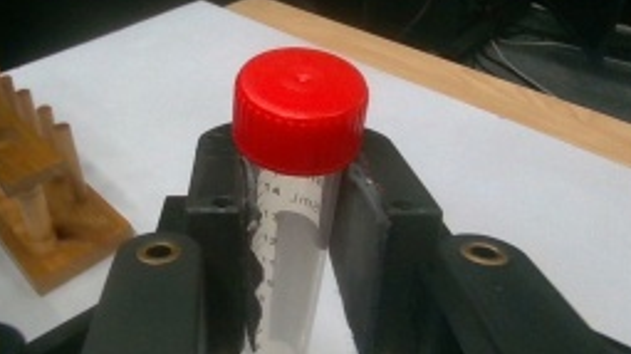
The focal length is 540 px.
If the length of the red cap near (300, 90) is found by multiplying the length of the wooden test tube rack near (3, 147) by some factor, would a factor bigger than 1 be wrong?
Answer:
Yes
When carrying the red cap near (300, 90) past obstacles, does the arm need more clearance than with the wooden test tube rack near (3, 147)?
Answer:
No
